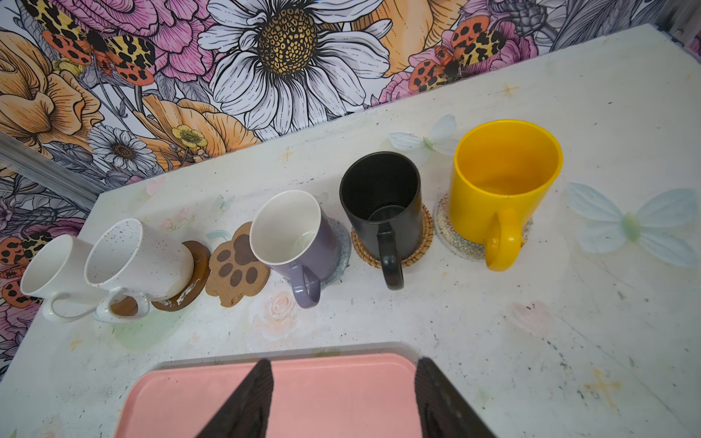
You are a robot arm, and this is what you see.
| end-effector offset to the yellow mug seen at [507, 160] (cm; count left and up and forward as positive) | -17.3, 3.5, 19.3 |
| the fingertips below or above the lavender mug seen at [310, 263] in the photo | below |
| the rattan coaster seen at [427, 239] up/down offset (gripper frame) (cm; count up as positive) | -5.8 |
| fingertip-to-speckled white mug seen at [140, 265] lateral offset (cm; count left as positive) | 25.1 |
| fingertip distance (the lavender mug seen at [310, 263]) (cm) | 17.3 |
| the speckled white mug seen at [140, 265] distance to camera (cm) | 30.7 |
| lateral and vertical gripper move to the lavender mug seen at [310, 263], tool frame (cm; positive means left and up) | 3.2, -6.0 |
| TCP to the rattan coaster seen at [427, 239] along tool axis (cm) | 20.6 |
